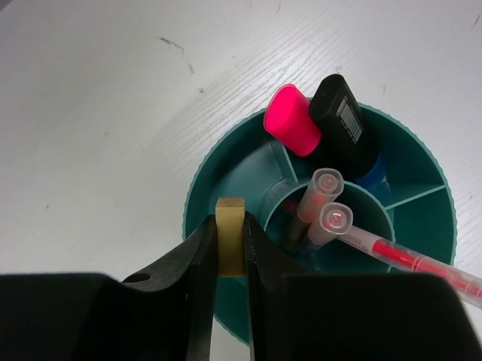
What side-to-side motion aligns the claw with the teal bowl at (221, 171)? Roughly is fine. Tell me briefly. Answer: 1 centimetre to the left.
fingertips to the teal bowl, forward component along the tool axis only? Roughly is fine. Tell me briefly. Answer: 6 centimetres forward.
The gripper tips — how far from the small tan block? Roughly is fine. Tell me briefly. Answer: It measures 2 centimetres.
